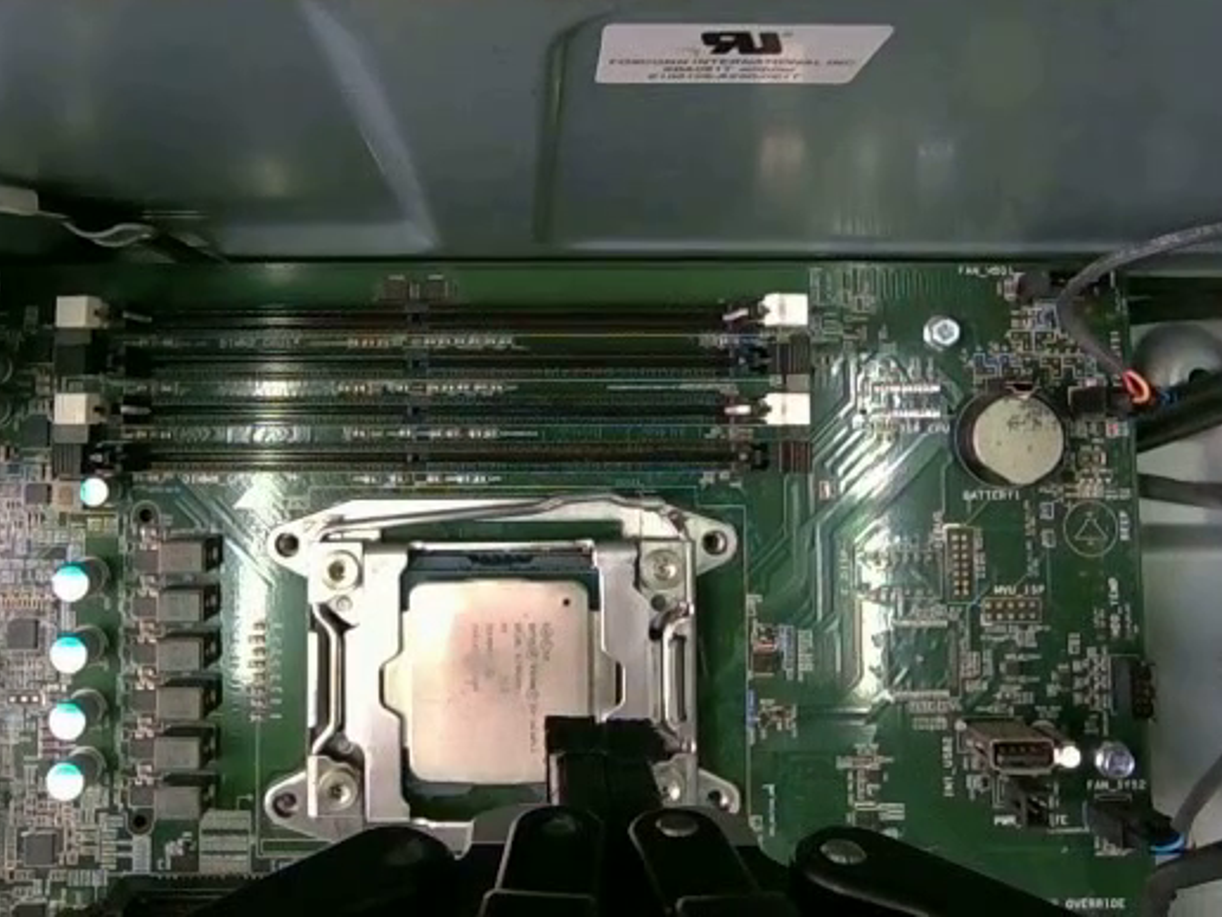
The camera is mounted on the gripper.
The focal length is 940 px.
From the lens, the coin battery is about 20.4 cm away.
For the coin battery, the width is 2.4 cm.
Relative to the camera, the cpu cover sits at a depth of 20.0 cm.
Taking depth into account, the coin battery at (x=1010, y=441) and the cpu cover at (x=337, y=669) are 15.4 cm apart.
